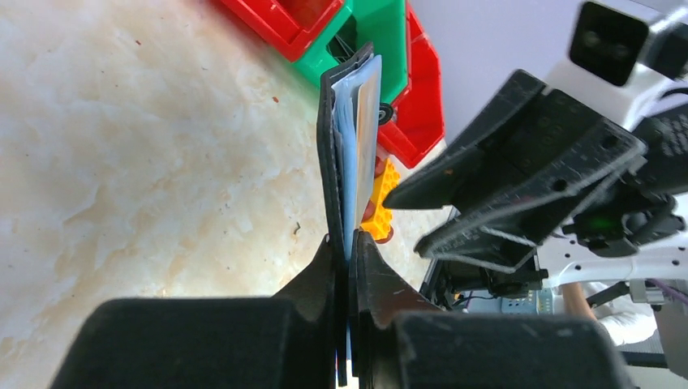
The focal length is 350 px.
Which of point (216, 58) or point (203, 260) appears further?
point (216, 58)

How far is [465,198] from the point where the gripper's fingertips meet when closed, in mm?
125

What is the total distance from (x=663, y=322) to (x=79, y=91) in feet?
4.57

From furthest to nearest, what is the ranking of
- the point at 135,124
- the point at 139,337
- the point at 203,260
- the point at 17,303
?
the point at 203,260 → the point at 135,124 → the point at 17,303 → the point at 139,337

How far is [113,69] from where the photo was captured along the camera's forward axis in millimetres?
209

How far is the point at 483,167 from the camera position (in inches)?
9.27

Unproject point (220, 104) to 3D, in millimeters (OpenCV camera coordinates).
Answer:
(-100, -69, 270)

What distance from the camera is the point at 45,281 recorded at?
16.5cm

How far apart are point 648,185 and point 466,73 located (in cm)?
54.0

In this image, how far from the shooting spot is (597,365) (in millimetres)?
31

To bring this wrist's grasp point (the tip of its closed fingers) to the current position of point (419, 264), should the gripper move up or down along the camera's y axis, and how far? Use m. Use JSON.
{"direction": "down", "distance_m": 0.086}

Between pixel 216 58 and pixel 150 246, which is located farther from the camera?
pixel 216 58

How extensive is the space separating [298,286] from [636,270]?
52.1 centimetres

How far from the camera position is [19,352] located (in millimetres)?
154

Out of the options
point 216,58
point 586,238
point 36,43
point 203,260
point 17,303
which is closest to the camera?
point 17,303

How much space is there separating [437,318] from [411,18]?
1.637 ft

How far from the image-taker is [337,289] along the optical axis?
0.312 feet

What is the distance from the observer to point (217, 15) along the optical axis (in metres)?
0.28

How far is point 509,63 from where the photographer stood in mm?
684

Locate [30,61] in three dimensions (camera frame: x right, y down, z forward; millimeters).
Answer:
(-162, -67, 176)

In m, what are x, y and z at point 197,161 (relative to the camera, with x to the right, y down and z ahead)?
(-0.107, -0.023, 0.245)

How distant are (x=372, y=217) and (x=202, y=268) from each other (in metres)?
0.20

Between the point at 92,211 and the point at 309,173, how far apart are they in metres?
0.19

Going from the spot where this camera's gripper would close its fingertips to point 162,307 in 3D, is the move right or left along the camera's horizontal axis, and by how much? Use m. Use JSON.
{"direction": "left", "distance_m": 0.018}

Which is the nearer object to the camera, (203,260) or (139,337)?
(139,337)

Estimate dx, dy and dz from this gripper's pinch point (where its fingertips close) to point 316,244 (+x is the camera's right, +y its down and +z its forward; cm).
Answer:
(-3.2, 2.9, 18.8)

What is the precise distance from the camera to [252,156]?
0.29m
